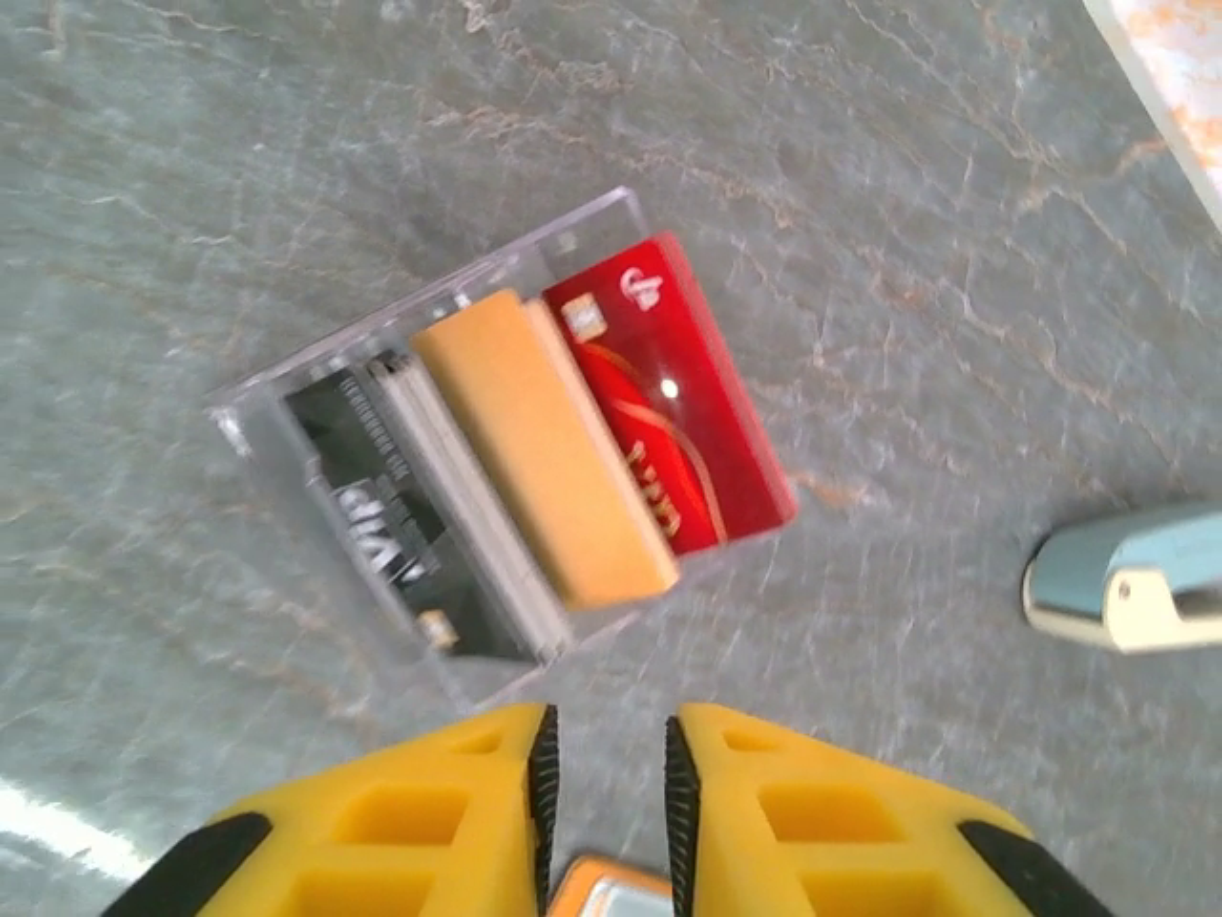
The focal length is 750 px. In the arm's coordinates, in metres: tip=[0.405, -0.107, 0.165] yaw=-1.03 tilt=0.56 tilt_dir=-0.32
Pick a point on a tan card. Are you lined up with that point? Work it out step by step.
Tan card: at (545, 449)
Where the gripper would land: (430, 561)
Gap right in the image ≈ 0.030 m
Gap up in the image ≈ 0.028 m
Image right, in the arm's axes = (cos(yaw), sin(yaw)) = (cos(-1.03), sin(-1.03)) = (0.515, -0.857)
Image up, in the arm's axes = (-sin(yaw), cos(yaw)) = (0.857, 0.515)
Move = gap right × image right + gap up × image up = 0.030 × (0.515, -0.857) + 0.028 × (0.857, 0.515) = (0.039, -0.011) m
Target = tip + move = (0.405, -0.107) + (0.039, -0.011) = (0.444, -0.118) m
Distance to move = √(0.039² + (-0.011)²) = 0.041 m
Lined up (within 0.02 m)? 0.041 ≥ 0.02, so no
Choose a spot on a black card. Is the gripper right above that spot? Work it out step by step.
Black card: at (392, 518)
Where the gripper would land: (430, 561)
Gap right in the image ≈ -0.008 m
Gap up in the image ≈ 0.010 m
Image right, in the arm's axes = (cos(yaw), sin(yaw)) = (cos(-1.03), sin(-1.03)) = (0.515, -0.857)
Image up, in the arm's axes = (-sin(yaw), cos(yaw)) = (0.857, 0.515)
Move = gap right × image right + gap up × image up = -0.008 × (0.515, -0.857) + 0.010 × (0.857, 0.515) = (0.004, 0.012) m
Target = tip + move = (0.405, -0.107) + (0.004, 0.012) = (0.409, -0.095) m
Distance to move = √(0.004² + 0.012²) = 0.013 m
Lined up (within 0.02 m)? 0.013 < 0.02, so yes
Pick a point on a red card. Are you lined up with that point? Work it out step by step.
Red card: at (669, 409)
Where the gripper would land: (430, 561)
Gap right in the image ≈ 0.062 m
Gap up in the image ≈ 0.037 m
Image right, in the arm's axes = (cos(yaw), sin(yaw)) = (cos(-1.03), sin(-1.03)) = (0.515, -0.857)
Image up, in the arm's axes = (-sin(yaw), cos(yaw)) = (0.857, 0.515)
Move = gap right × image right + gap up × image up = 0.062 × (0.515, -0.857) + 0.037 × (0.857, 0.515) = (0.064, -0.034) m
Target = tip + move = (0.405, -0.107) + (0.064, -0.034) = (0.469, -0.141) m
Distance to move = √(0.064² + (-0.034)²) = 0.072 m
Lined up (within 0.02 m)? 0.072 ≥ 0.02, so no
